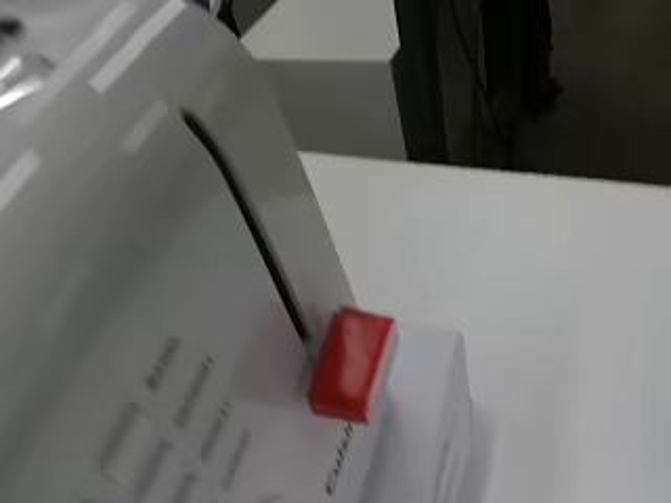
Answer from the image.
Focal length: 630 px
point column 59, row 254 distance from lens: 10.6 centimetres.
